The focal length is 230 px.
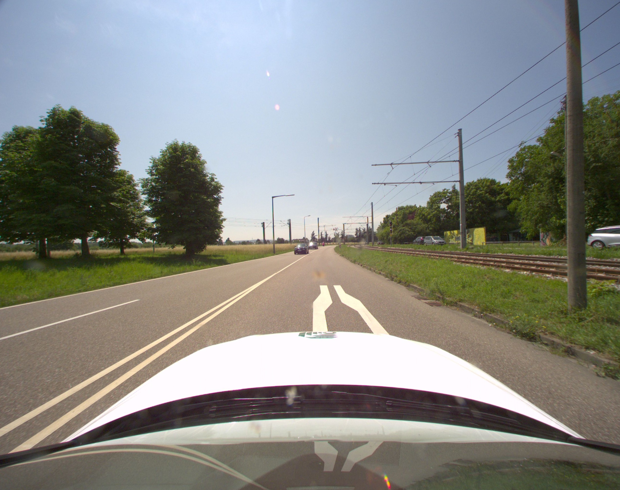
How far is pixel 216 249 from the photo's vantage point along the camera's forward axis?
108 ft

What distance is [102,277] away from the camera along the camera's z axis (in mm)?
11668

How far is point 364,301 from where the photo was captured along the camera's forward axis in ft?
20.8

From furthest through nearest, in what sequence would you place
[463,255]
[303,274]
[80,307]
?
[463,255] → [303,274] → [80,307]

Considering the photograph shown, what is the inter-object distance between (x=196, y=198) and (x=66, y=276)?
11.3m

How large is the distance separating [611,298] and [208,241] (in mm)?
22801

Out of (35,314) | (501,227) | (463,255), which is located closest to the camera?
(35,314)

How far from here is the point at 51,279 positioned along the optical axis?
10430 millimetres

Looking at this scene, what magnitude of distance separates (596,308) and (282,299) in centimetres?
628

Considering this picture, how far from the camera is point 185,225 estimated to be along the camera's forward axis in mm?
20144

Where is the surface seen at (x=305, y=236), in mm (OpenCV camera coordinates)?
(-2523, -1988, 63201)

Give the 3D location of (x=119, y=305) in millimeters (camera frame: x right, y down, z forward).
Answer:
(-5209, 1624, 6194)

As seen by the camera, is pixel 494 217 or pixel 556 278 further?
pixel 494 217

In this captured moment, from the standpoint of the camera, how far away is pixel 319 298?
6.61 m

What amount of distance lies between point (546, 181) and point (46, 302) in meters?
30.9

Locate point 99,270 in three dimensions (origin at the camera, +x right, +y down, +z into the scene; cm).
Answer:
(-1147, 141, 1239)

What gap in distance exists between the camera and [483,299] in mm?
5220

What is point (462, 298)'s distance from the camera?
5619 mm

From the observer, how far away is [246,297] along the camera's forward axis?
702 centimetres

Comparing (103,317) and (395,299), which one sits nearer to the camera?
(103,317)

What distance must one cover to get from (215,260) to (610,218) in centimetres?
2988

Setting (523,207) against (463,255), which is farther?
(523,207)

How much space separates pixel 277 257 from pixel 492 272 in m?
22.7
